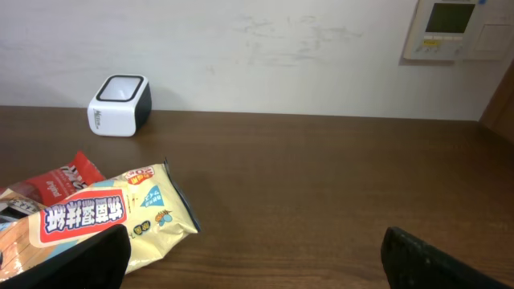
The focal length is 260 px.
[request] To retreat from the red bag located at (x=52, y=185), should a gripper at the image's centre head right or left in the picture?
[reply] right
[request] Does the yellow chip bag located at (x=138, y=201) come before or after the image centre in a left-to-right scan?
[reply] before
